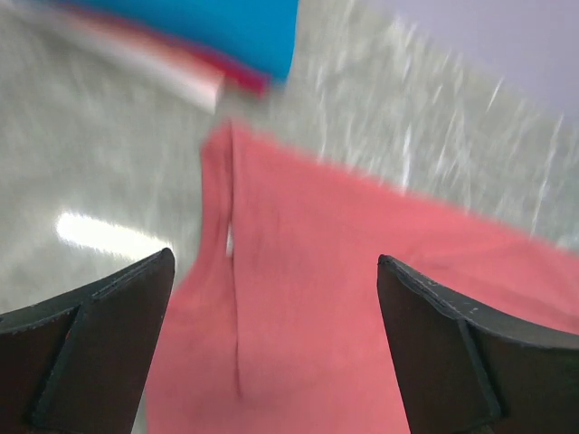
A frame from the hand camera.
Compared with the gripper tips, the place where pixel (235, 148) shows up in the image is higher.
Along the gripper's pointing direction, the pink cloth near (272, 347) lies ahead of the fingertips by 4 cm.
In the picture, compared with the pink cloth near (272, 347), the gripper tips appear higher.
